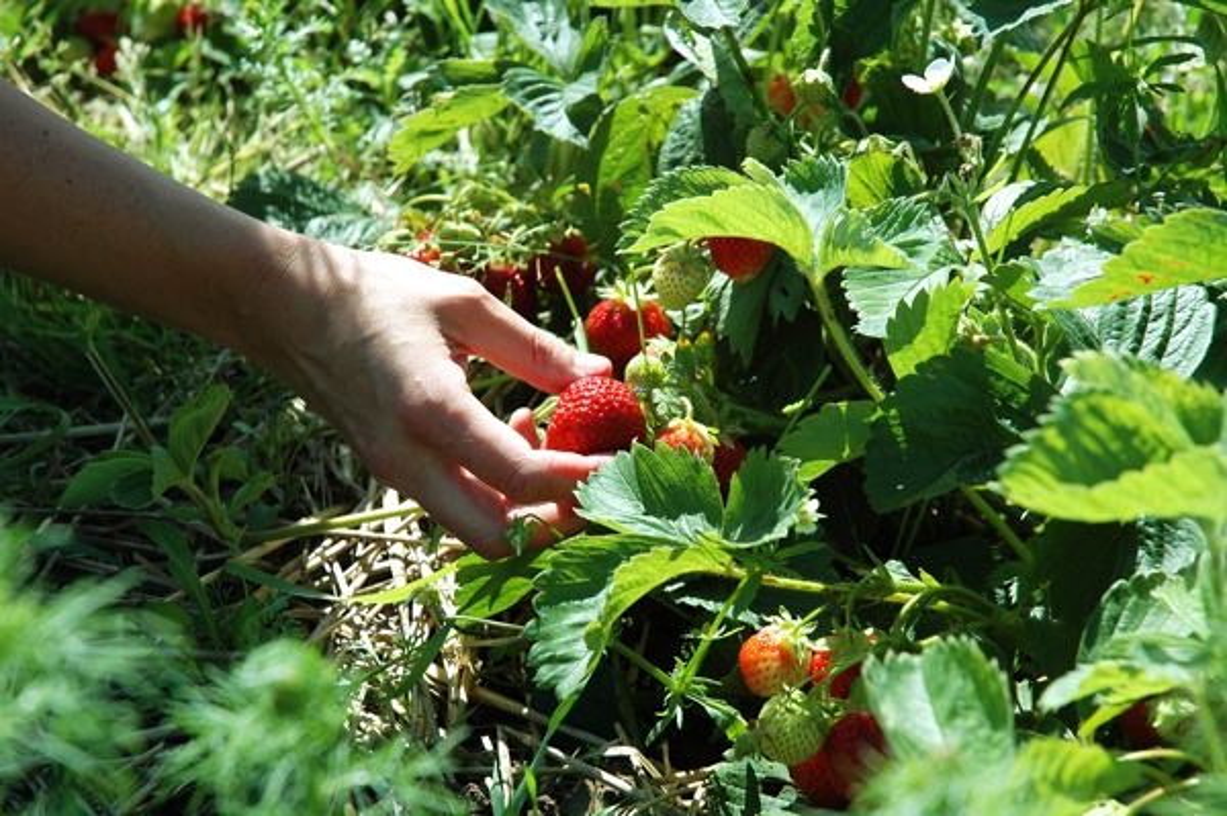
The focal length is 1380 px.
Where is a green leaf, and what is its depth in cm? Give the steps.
Location: (733, 219)
Opposite edges: (649, 221), (808, 225)
Apparent size = √((808 − 649)² + (225 − 221)²) = 159 px
Real size ≈ 4.9 cm
Distance from the camera = focal length × real size / apparent size = 1380 × 4.9 / 159 = 42.5 cm
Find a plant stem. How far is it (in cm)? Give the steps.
Location: (328, 524)
Opposite edges: (242, 540), (420, 508)
Apparent size = √((420 − 242)² + (540 − 508)²) = 181 px
Real size ≈ 7.2 cm
Distance from the camera = focal length × real size / apparent size = 1380 × 7.2 / 181 = 54.9 cm
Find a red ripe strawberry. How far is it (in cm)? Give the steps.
Location: (596, 418)
Opposite edges: (547, 428), (643, 412)
Apparent size = √((643 − 547)² + (428 − 412)²) = 97 px
Real size ≈ 3.5 cm
Distance from the camera = focal length × real size / apparent size = 1380 × 3.5 / 97 = 49.8 cm
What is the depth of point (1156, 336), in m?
0.426
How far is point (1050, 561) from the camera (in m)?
0.409
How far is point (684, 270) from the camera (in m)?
0.510
